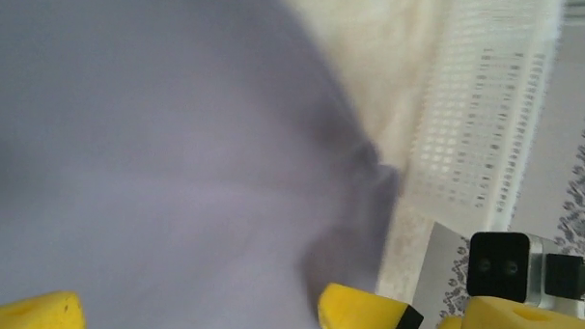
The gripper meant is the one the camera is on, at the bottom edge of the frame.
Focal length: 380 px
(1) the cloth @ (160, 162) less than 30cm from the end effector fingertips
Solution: yep
